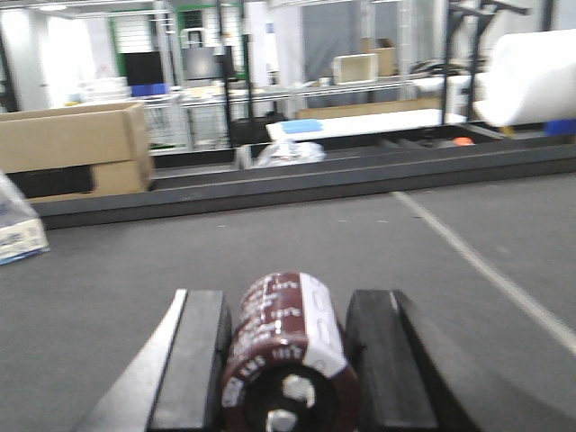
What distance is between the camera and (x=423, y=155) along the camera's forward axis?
1404 mm

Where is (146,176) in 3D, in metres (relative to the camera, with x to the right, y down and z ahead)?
(-0.377, -0.068, 1.215)

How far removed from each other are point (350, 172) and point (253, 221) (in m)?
0.291

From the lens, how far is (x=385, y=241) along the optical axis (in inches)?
36.90

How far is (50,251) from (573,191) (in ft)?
4.113

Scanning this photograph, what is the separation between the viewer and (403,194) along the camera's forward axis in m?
1.189

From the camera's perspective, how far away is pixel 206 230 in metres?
1.066

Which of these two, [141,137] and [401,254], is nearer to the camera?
[401,254]

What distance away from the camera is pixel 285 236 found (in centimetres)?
100.1

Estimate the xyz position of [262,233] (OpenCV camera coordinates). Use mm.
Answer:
(-54, 73, 1028)

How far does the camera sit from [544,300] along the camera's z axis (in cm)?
69.2

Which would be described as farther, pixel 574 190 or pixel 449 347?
pixel 574 190

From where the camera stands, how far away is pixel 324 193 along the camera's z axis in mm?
1183

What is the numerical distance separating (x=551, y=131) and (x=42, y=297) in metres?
1.742

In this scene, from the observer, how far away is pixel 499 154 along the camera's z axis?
1.231 meters

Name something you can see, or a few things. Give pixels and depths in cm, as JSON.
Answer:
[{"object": "cylindrical capacitor", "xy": [289, 347], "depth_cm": 9.2}, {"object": "dark mat", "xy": [270, 243], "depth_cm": 97.2}]

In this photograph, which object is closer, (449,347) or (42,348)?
(449,347)

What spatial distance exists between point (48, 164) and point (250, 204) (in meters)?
0.501
